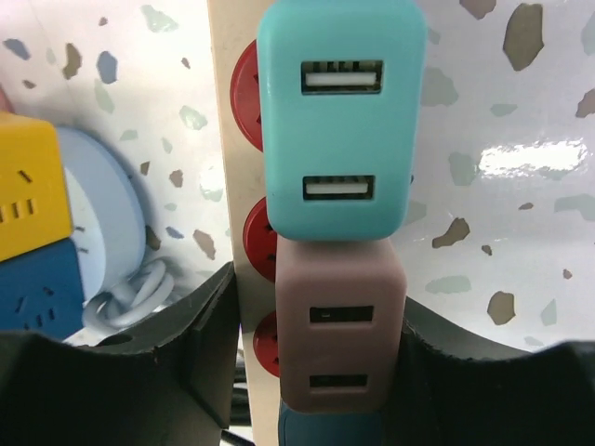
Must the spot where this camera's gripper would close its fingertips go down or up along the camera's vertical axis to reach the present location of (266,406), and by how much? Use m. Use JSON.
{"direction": "down", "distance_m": 0.058}

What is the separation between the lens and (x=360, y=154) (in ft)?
0.235

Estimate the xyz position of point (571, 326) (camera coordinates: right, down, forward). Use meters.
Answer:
(0.126, 0.046, 0.171)

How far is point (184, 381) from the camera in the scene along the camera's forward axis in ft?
0.249

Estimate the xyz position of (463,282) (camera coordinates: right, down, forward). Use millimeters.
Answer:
(77, 26, 177)

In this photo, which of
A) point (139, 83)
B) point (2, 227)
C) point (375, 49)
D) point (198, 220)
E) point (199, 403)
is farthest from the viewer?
point (198, 220)

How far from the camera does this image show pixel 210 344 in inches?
3.77

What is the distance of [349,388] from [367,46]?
0.079 meters

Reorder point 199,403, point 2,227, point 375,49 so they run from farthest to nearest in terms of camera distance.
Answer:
point 2,227
point 199,403
point 375,49

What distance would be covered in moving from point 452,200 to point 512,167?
0.026 m

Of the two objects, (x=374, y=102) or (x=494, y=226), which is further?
(x=494, y=226)

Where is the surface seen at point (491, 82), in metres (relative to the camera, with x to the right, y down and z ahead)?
(0.069, -0.054, 0.134)

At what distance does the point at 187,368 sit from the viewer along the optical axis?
78 millimetres

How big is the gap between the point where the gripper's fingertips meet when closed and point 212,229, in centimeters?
8.2

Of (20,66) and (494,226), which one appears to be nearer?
(494,226)

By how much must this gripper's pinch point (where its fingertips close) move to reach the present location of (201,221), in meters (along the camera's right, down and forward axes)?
(-0.058, -0.022, 0.061)

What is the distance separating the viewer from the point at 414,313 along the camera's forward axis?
9.2 cm

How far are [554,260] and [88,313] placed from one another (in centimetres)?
23.7

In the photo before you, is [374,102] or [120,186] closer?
[374,102]

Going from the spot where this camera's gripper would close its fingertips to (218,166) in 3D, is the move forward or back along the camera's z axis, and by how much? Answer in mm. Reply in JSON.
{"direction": "forward", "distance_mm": 39}

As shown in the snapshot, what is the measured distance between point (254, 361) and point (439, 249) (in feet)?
0.322

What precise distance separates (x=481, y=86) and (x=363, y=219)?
0.094 meters

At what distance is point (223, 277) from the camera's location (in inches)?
4.90

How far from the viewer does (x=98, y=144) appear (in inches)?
7.78

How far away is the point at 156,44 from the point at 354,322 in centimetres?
15.7

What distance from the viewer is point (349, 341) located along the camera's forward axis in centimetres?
8.6

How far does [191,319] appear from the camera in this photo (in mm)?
89
